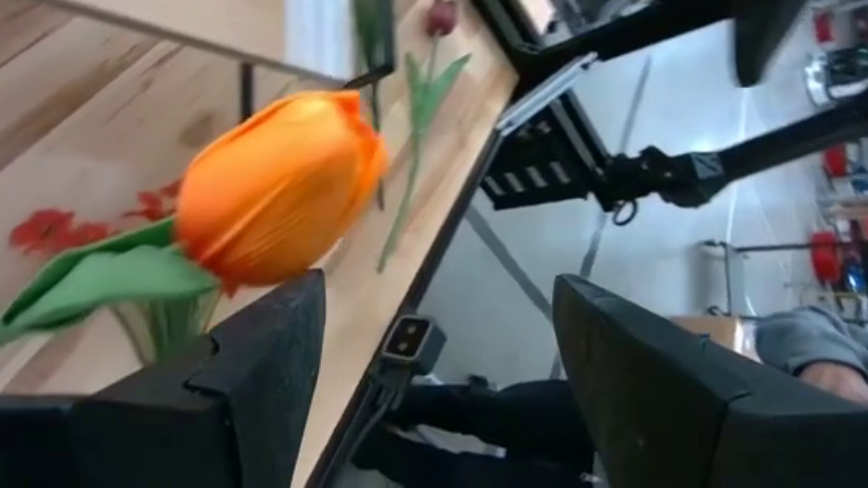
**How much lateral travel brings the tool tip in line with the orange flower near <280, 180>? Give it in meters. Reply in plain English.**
It's 0.033 m left.

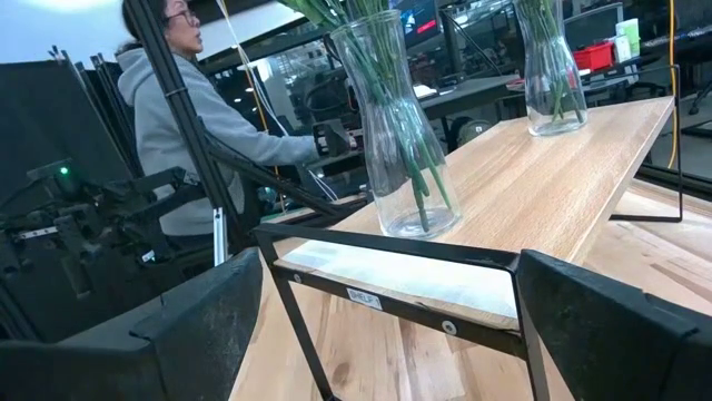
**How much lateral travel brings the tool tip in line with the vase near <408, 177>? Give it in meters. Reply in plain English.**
It's 0.020 m right.

